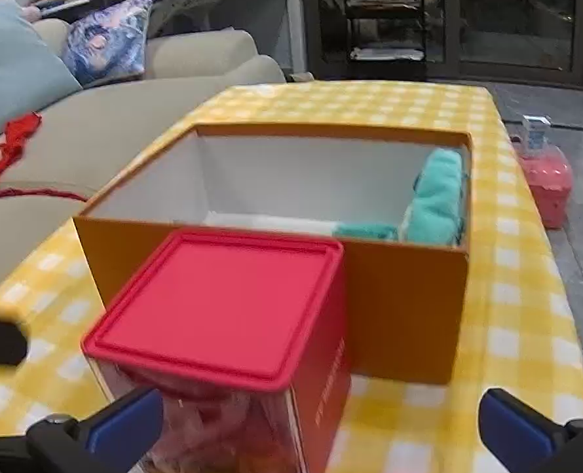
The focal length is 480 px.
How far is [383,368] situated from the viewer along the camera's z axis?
13.24 inches

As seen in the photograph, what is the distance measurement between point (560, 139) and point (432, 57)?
3.501 ft

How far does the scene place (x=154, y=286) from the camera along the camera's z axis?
276mm

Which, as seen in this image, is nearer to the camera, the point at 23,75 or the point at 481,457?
the point at 481,457

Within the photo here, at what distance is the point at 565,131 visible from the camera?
1862mm

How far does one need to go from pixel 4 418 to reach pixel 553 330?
18.22 inches

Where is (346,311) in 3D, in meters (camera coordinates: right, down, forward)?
(0.035, 0.047, 0.308)

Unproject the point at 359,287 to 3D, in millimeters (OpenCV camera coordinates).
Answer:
(42, 32, 303)

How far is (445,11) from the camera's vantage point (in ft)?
8.003

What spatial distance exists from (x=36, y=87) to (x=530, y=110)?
2.068 metres

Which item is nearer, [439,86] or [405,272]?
[405,272]

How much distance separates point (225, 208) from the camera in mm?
573

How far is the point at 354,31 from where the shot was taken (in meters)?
2.667

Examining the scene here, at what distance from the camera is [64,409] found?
1.125 ft

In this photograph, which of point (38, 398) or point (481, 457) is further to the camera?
point (38, 398)

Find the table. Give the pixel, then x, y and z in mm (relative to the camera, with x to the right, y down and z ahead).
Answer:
[521, 292], at (206, 48, 407)

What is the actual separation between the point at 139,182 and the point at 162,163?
0.138 feet

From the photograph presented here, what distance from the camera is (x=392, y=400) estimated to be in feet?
1.071
